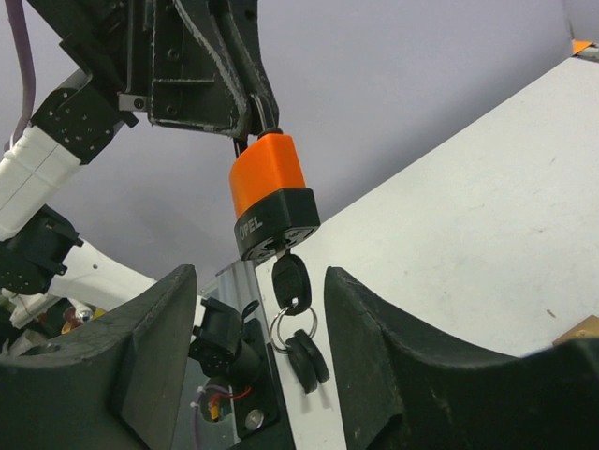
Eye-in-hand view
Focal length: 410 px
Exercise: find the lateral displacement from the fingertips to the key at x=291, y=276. 1.2 centimeters right.
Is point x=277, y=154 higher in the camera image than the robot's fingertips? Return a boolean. True.
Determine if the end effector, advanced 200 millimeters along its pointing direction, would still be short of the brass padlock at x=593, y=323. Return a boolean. False
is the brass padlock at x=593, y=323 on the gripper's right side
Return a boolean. True
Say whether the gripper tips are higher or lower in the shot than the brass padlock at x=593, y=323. Higher.
